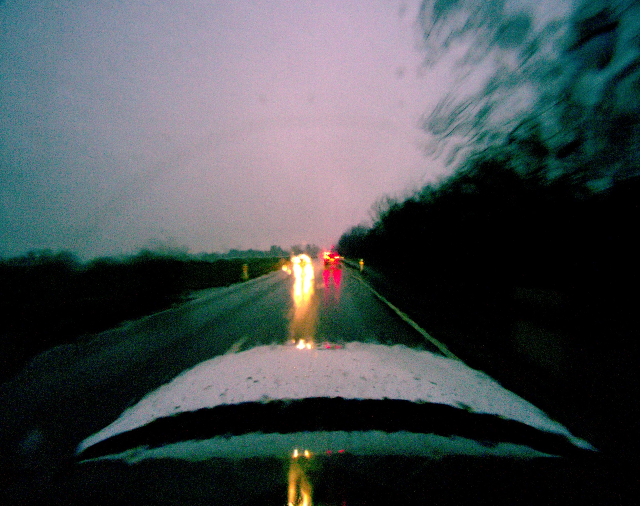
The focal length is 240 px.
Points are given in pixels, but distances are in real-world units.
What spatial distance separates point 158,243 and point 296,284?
28.0 ft

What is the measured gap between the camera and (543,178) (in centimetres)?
780

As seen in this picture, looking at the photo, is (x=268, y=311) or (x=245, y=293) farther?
(x=245, y=293)

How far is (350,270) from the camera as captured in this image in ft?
66.7

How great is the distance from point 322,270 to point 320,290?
48.9ft

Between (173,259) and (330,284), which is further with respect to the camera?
(330,284)

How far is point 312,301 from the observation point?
25.6ft

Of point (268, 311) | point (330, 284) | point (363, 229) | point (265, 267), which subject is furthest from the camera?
point (363, 229)

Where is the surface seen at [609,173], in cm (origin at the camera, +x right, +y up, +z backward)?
(1268, 344, -1067)

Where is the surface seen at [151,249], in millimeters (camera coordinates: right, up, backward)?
(-9892, 141, -13697)

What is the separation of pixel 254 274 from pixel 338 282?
852 centimetres

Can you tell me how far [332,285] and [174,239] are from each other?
1464 cm

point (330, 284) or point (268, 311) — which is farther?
point (330, 284)

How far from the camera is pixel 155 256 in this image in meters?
13.5

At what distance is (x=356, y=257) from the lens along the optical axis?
2039 cm

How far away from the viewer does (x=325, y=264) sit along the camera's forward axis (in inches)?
971

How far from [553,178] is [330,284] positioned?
1886 cm

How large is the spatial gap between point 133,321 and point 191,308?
1.45m

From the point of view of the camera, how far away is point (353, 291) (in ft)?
31.4

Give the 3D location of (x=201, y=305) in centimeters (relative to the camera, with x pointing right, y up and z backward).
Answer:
(-416, -177, -808)

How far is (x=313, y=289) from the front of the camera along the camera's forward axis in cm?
997

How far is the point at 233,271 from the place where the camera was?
36.7 m

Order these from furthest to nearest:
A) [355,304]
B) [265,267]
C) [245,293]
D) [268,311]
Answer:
1. [265,267]
2. [245,293]
3. [355,304]
4. [268,311]
